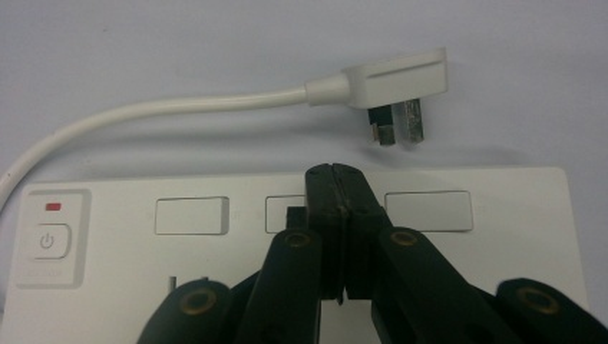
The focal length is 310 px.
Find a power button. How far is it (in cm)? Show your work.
Location: (49, 235)
Endpoints: (49, 225), (49, 258)
Apparent size = 258 - 225 = 33 px
Physical size ≈ 1.3 cm
Depth = focal length * physical size / apparent size = 310 * 1.3 / 33 = 12.2 cm
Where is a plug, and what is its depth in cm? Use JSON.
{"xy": [376, 85], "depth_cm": 10.9}
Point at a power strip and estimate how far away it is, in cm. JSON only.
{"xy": [116, 237], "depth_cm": 12.2}
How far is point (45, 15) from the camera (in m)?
0.177
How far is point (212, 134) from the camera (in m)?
0.151
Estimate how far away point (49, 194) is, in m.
0.128
